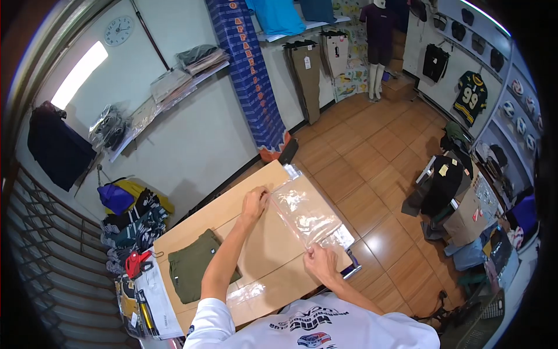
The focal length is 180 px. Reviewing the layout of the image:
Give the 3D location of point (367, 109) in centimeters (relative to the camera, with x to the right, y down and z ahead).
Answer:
(120.1, -91.1, 198.8)

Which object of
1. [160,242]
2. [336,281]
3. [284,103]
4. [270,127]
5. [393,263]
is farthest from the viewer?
[284,103]

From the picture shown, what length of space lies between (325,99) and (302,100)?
0.447 m

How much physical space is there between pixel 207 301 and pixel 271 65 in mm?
1851

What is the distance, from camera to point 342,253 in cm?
52.1

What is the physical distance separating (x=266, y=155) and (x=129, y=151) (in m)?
1.312

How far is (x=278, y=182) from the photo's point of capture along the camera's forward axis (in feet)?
2.291

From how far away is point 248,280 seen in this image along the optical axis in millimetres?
547

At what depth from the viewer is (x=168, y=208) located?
1.527 m

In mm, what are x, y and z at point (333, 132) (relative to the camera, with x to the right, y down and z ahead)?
(654, -525, 1910)

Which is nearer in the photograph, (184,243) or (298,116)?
(184,243)

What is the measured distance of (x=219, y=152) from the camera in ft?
5.761

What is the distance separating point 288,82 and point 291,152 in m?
0.770

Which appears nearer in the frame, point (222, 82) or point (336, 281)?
point (336, 281)

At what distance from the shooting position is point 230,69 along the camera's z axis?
1145mm

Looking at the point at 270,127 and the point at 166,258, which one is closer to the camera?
the point at 166,258

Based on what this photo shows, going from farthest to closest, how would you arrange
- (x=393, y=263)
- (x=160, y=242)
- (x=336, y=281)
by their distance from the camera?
(x=393, y=263)
(x=160, y=242)
(x=336, y=281)

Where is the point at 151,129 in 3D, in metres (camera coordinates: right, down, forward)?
(-1.070, -0.421, 1.217)

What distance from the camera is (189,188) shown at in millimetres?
1793

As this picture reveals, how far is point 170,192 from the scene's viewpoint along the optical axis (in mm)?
1690

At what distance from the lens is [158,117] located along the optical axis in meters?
1.205

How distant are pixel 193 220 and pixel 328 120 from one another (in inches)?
73.03

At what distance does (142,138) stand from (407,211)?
8.084ft
